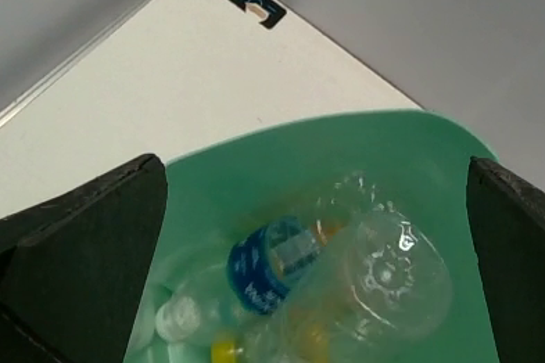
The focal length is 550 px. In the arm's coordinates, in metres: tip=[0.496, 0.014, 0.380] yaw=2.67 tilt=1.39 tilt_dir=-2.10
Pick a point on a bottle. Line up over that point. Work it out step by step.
Bottle: pixel (237, 283)
Going straight down, the gripper lands at: (204, 316)
Gap right in the picture ≈ 0.015 m
Gap up in the picture ≈ 0.013 m
Picture right, in the arm's axes = (cos(yaw), sin(yaw)) = (cos(2.67), sin(2.67)) = (-0.891, 0.454)
Picture up, in the arm's axes = (-sin(yaw), cos(yaw)) = (-0.454, -0.891)
Move = gap right · picture right + gap up · picture up = 0.015 · (-0.891, 0.454) + 0.013 · (-0.454, -0.891) = (-0.019, -0.005) m
Goal = tip + move = (0.496, 0.014) + (-0.019, -0.005) = (0.477, 0.009) m
Length of the move = √((-0.019)² + (-0.005)²) = 0.01965 m
Already lined up (within 0.02 m)? 0.01965 < 0.02, so yes
